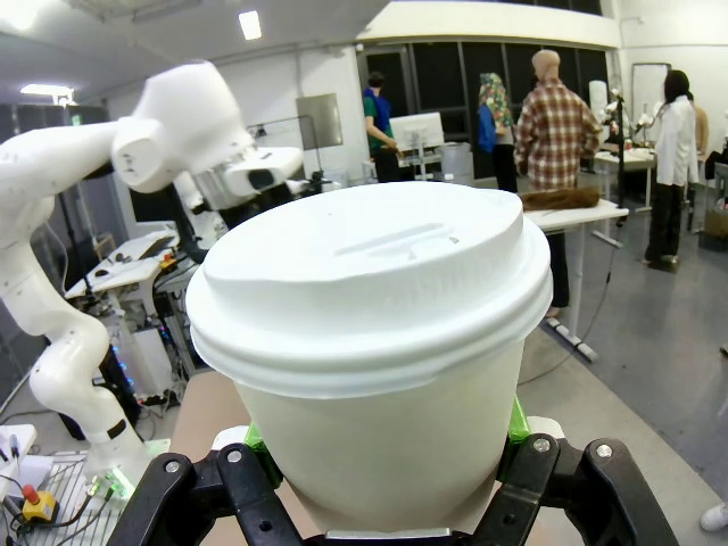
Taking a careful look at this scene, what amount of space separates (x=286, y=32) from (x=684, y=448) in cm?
556.4

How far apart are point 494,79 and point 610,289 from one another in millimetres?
2567

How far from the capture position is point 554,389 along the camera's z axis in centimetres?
197.9

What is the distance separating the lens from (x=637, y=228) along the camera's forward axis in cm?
388.7

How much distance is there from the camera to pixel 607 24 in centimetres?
529.9

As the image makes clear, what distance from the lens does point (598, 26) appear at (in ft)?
17.454

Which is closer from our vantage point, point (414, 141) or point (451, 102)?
point (414, 141)

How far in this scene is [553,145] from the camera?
211.7cm

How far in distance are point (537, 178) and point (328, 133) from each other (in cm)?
423.8

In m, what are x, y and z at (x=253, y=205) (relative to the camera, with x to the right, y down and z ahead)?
(-0.130, -0.089, 0.467)

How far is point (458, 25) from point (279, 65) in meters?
2.770

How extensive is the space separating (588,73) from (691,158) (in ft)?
13.383

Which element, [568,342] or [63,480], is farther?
[568,342]

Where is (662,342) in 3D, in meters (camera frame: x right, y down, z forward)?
(1.872, 0.386, 2.106)

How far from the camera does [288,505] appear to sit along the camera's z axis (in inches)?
22.75

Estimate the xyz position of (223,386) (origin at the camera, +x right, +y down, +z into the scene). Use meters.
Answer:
(-0.329, 0.244, 0.910)

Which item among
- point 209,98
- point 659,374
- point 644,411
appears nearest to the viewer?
point 209,98

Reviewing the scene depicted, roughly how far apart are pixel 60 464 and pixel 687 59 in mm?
6685

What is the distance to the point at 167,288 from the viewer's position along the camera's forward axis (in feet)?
6.916

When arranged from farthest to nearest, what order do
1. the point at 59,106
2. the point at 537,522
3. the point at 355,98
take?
the point at 355,98 > the point at 59,106 > the point at 537,522

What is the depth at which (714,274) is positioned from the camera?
106.70 inches

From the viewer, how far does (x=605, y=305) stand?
264.7 centimetres

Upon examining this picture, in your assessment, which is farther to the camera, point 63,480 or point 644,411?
point 644,411
